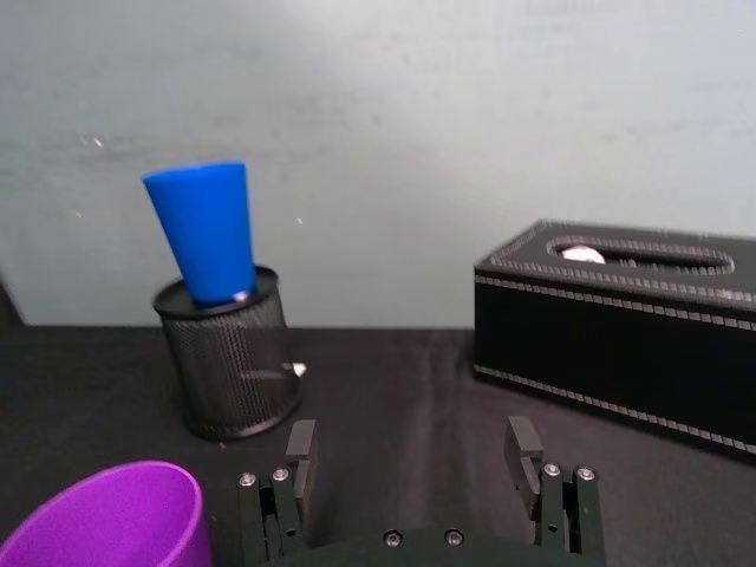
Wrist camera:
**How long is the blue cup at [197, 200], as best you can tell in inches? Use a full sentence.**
In real life, the blue cup at [197, 200] is about 4 inches long.

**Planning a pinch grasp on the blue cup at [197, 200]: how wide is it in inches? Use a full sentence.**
The real width of the blue cup at [197, 200] is roughly 2 inches.

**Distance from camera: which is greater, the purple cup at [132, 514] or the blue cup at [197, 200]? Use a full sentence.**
Checking the purple cup at [132, 514] against the blue cup at [197, 200], the farther from the camera turns out to be the blue cup.

